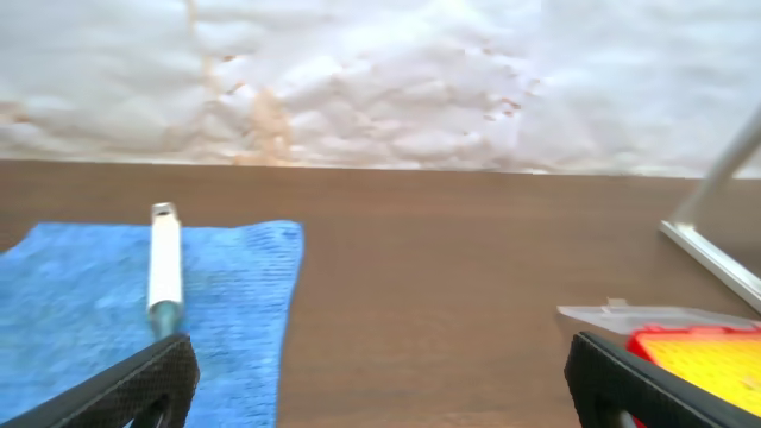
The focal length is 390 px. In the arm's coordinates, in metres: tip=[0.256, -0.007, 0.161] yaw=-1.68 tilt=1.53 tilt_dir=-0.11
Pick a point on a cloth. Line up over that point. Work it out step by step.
Cloth: at (75, 327)
Spot straight below the gripper: below the picture
Error right in the picture ≈ -0.240 m
Error up in the picture ≈ 0.140 m
Picture right, in the arm's axes = (cos(yaw), sin(yaw)) = (cos(-1.68), sin(-1.68)) = (-0.109, -0.994)
Picture up, in the arm's axes = (-sin(yaw), cos(yaw)) = (0.994, -0.109)
Move = error right * picture right + error up * picture up = -0.240 * (-0.109, -0.994) + 0.140 * (0.994, -0.109) = (0.165, 0.223) m
New position = tip + move = (0.256, -0.007) + (0.165, 0.223) = (0.421, 0.216) m
Distance to move = sqrt(0.165^2 + 0.223^2) = 0.277 m
Lined up before moving (within 0.02 m)? 0.277 >= 0.02, so no
